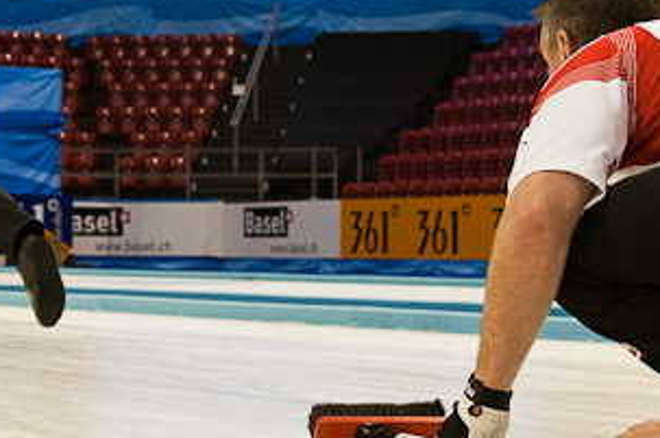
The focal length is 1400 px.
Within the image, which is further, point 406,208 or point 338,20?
point 338,20

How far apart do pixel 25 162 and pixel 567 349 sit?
10.5 m

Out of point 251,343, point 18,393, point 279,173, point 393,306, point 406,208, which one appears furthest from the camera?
point 279,173

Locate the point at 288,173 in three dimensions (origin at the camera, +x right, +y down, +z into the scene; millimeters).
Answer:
(-493, -545, 16684)

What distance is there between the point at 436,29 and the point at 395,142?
7.31 feet

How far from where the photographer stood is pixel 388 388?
3043 millimetres

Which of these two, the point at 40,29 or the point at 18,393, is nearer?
the point at 18,393

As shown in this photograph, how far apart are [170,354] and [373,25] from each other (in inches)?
592

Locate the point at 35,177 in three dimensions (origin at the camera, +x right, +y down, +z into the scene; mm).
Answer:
(-3039, -422, 14321)

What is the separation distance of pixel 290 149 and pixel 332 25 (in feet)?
11.3

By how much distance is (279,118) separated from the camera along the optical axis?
17.7m

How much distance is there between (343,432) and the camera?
204 cm

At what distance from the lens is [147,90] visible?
18.1m

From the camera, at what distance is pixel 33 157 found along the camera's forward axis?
14305 millimetres

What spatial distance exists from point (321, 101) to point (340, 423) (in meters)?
15.7

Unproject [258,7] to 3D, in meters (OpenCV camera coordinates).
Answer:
(-0.97, -2.86, 18.88)

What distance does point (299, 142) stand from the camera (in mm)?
17048

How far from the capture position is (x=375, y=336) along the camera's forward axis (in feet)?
16.9

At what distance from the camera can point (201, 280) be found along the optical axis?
11.5m

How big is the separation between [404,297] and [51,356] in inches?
161

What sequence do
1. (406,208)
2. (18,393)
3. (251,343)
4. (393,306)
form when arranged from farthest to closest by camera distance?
(406,208), (393,306), (251,343), (18,393)

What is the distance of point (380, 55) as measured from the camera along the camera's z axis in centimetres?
1817

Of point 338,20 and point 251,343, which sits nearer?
point 251,343
